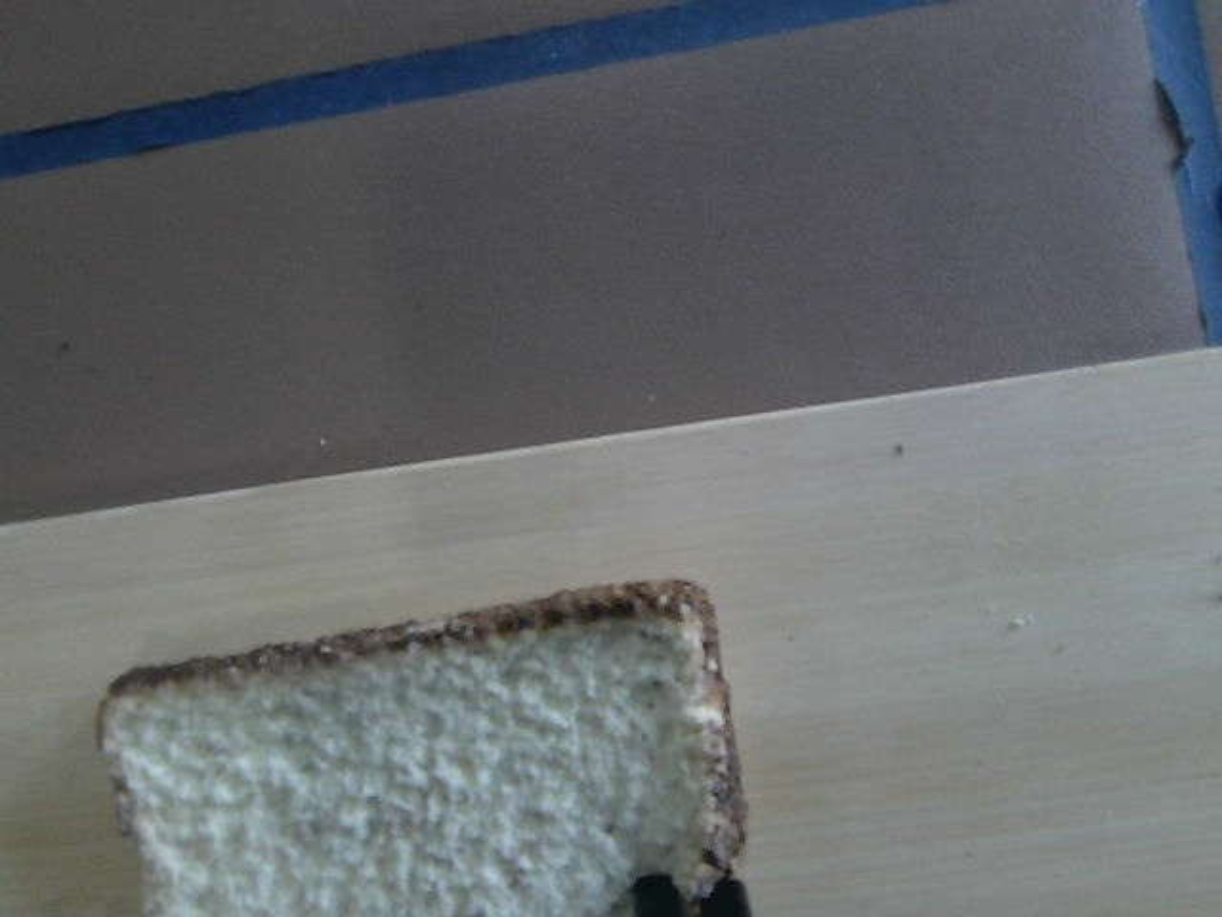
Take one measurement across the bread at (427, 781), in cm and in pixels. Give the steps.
True size ≈ 10.5 cm
Edges: (135, 834), (729, 727)
Apparent size = sqrt((729 - 135)^2 + (834 - 727)^2) = 604 px
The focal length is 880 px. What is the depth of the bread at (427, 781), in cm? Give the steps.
Depth = focal length * true size / apparent size = 880 * 10.5 / 604 = 15.3 cm
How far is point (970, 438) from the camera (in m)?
0.16
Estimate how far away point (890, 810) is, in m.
0.16
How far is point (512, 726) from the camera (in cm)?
15.0
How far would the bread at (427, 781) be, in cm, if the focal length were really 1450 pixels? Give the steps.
Depth = focal length * true size / apparent size = 1450 * 10.5 / 604 = 25.2 cm
